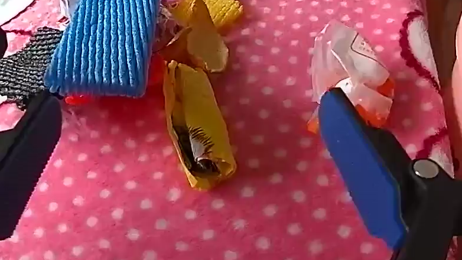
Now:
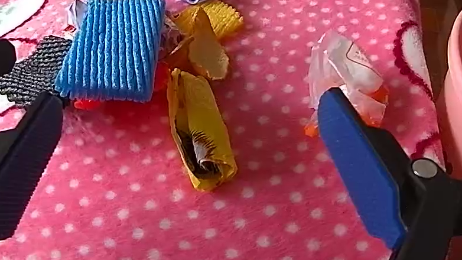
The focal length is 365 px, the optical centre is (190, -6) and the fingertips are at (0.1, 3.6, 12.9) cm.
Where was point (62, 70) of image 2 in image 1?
[52, 63]
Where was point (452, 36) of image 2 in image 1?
[460, 26]
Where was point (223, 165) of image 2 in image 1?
[222, 163]
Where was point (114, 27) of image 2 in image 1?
[107, 18]
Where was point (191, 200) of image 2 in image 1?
[188, 199]
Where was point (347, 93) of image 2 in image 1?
[350, 89]
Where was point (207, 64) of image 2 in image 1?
[206, 55]
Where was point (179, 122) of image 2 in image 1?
[176, 117]
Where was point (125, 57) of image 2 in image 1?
[117, 49]
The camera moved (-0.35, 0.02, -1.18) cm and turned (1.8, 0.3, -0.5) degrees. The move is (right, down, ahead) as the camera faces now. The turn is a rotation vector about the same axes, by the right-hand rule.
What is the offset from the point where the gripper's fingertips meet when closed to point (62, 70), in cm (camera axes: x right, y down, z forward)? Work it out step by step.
Same point in image 1: (52, 63)
Lens distortion: too large to triangulate
Depth ≈ 19.4 cm
Right of the camera ≈ -7.2 cm
Down from the camera ≈ 4.3 cm
From the fingertips = (right, down, depth) - fingertips = (-7.2, 4.3, 19.4) - (0.1, 3.6, 12.9) = (-7.3, 0.7, 6.5) cm
If I closed now, would that point be between the fingertips? no
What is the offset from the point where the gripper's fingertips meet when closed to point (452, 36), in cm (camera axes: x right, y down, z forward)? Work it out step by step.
Same point in image 1: (460, 26)
Lens distortion: too large to triangulate
Depth ≈ 21.9 cm
Right of the camera ≈ 19.5 cm
Down from the camera ≈ 3.1 cm
From the fingertips = (right, down, depth) - fingertips = (19.5, 3.1, 21.9) - (0.1, 3.6, 12.9) = (19.4, -0.5, 9.0) cm
If I closed now, would that point be between the fingertips? no
